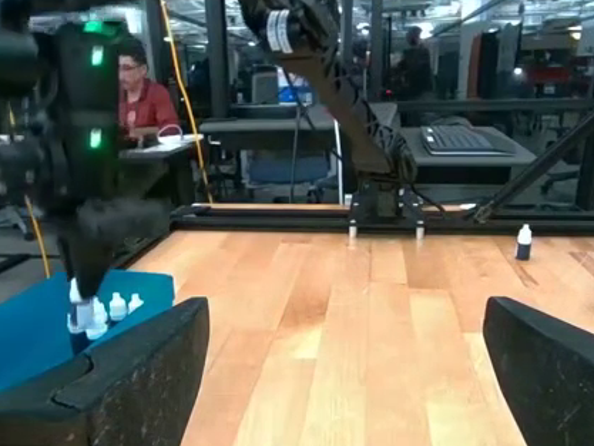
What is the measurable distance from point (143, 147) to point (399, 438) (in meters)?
2.113

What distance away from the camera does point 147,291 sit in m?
0.449

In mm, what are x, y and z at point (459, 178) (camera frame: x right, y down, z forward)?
(369, -100, 1039)

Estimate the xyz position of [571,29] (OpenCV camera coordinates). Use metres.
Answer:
(1.568, -1.105, 2.594)

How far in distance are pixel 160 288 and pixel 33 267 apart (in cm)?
276.6

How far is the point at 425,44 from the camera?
2678mm

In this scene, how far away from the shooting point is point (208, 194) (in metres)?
2.242

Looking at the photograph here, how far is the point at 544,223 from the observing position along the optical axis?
0.730m

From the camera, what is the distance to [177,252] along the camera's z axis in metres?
0.701

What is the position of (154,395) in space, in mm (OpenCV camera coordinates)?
(-24, 29, 78)

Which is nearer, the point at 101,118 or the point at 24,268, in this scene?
the point at 101,118

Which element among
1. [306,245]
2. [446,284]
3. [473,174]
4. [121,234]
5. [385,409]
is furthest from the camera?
[473,174]

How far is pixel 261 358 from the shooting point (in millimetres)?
423

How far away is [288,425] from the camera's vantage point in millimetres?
338

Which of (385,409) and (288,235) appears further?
(288,235)

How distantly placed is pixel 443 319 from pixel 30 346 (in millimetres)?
397

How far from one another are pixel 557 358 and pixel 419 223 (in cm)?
67.7

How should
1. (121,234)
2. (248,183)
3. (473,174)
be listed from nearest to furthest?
(121,234) < (473,174) < (248,183)

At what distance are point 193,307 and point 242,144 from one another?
1.081 metres

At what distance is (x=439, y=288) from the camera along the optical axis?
0.550 metres

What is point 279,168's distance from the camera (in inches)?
103.17

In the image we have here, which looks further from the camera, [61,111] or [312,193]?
[312,193]

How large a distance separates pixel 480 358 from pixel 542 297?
164 mm
